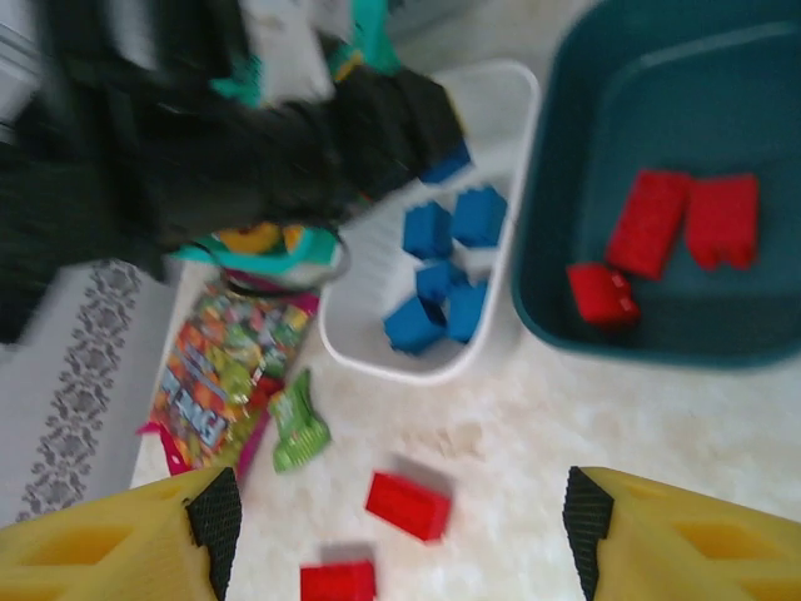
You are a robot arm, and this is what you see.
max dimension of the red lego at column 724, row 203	5 cm.
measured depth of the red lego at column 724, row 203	27 cm.
